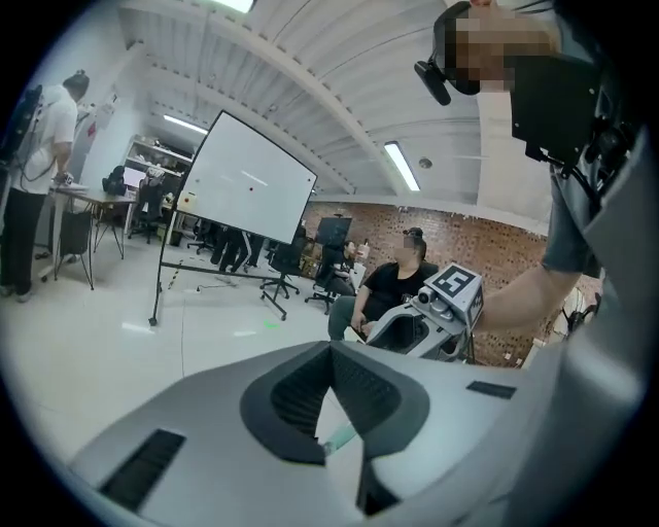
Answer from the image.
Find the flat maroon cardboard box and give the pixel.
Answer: flat maroon cardboard box not visible
Depth-wise, which is further back, pixel (363,197) or pixel (360,273)?
Answer: pixel (363,197)
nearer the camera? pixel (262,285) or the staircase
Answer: can't see any staircase
Are the camera and the rolling whiteboard more than 0.82 m apart?
Answer: yep
